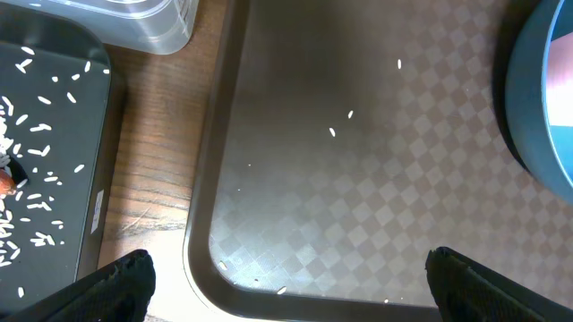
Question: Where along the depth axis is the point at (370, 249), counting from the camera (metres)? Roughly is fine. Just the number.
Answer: 0.21

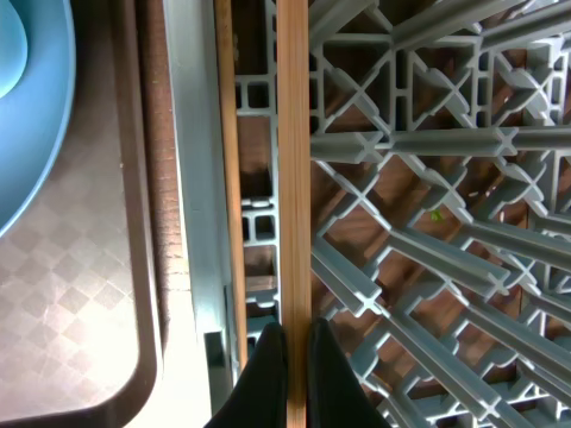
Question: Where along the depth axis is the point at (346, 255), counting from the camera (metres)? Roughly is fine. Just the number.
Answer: 0.23

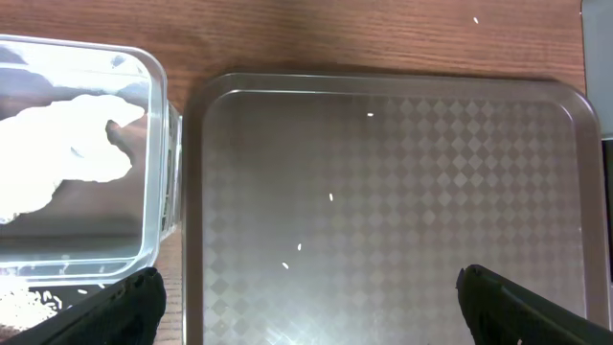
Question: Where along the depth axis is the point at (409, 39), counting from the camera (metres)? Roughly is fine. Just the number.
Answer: 0.31

